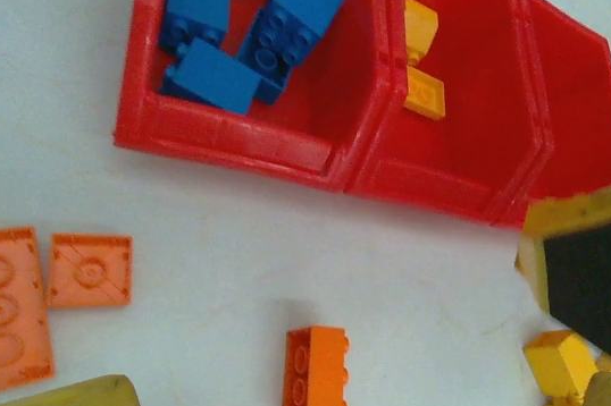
<question>Seen from the camera, would moving leftward make the gripper's sideways miss of the orange brick near (19, 345) worse?</question>
<answer>no</answer>
<question>If you swept your eyes down from the top edge of the picture, which of the block near (207, 76) or the orange brick near (19, 345) would you come to first?</question>
<answer>the block</answer>
<question>If a scanner read the photo column by column starting from the right, which would it reach first: the block near (207, 76) or the orange brick near (19, 345)?</question>
<answer>the block</answer>
<question>Would the block near (207, 76) have a bigger row number than the orange brick near (19, 345) in an image array where row 0 is the top?</question>
<answer>no</answer>
